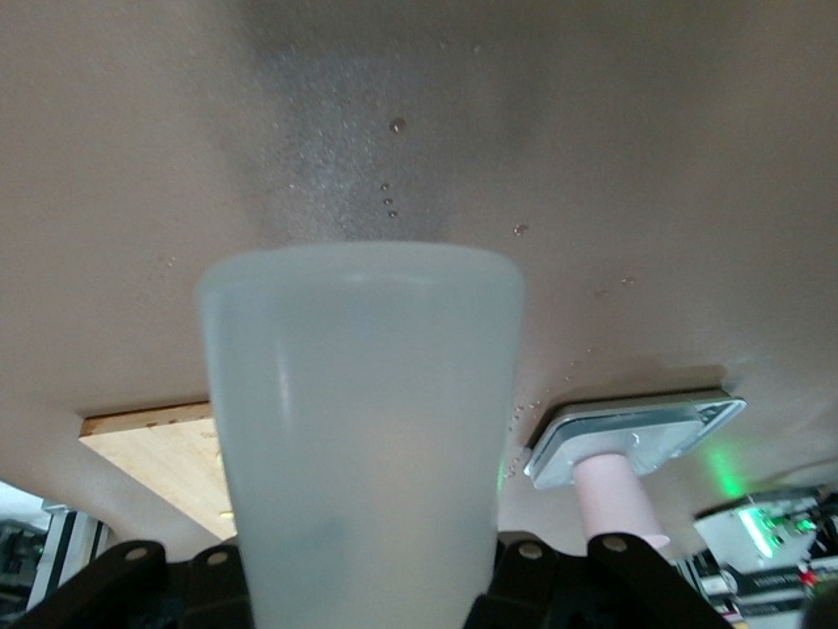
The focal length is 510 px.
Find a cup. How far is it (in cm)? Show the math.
Position in the image: (617, 498)
Endpoints: (582, 523), (646, 492)
Apparent size = sqrt((646 - 582)^2 + (523 - 492)^2) = 71 px
True size: about 6.7 cm
Depth = focal length * true size / apparent size = 510 * 6.7 / 71 = 48.1 cm
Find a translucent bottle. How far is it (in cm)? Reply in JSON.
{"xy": [362, 434], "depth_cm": 8.5}
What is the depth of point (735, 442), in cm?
66.9
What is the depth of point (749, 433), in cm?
64.7
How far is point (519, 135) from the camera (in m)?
0.24
